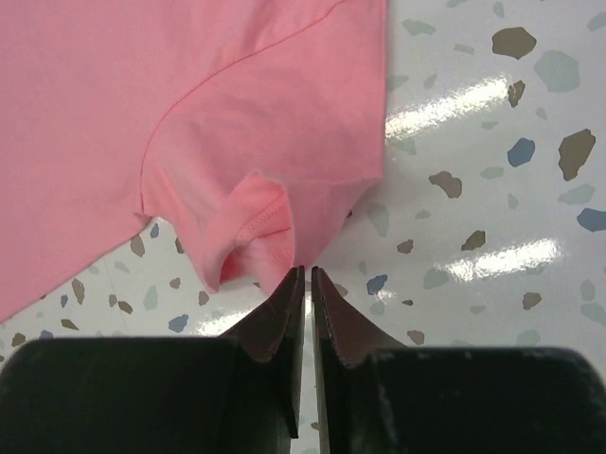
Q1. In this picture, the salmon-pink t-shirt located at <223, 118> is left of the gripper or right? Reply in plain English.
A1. From the hand's current position, the salmon-pink t-shirt located at <223, 118> is to the left.

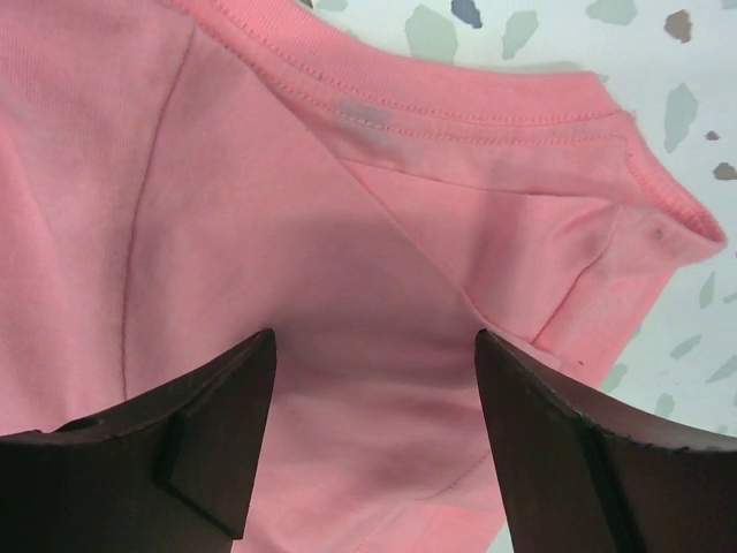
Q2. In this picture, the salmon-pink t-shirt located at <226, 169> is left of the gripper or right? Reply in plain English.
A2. From the hand's current position, the salmon-pink t-shirt located at <226, 169> is to the left.

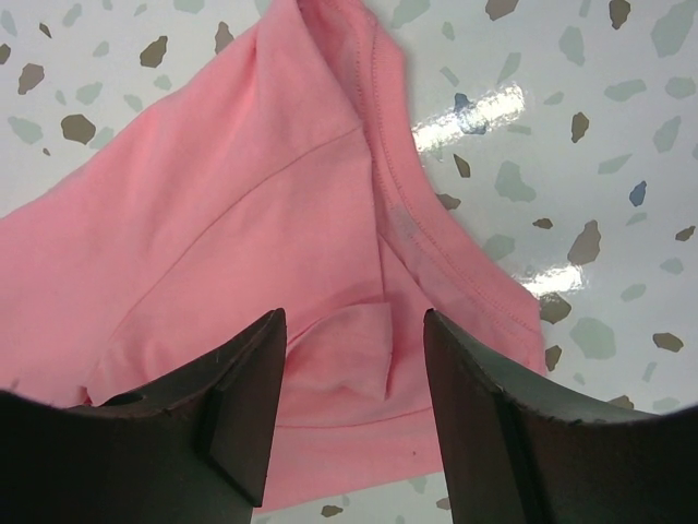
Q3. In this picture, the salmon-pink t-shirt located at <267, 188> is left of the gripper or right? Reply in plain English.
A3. From the hand's current position, the salmon-pink t-shirt located at <267, 188> is to the left.

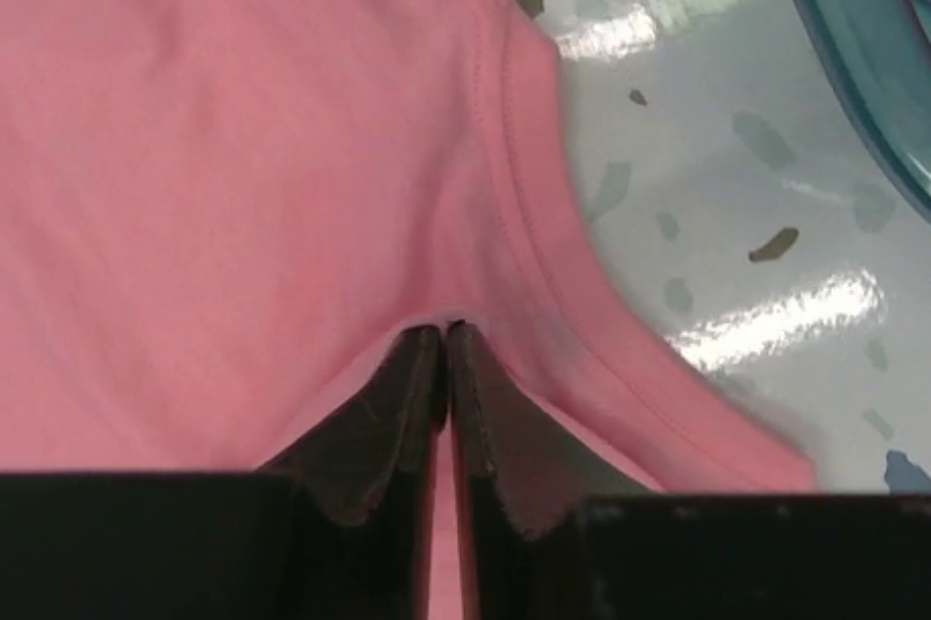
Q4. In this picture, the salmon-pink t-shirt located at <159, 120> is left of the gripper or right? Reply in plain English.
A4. From the hand's current position, the salmon-pink t-shirt located at <159, 120> is to the left.

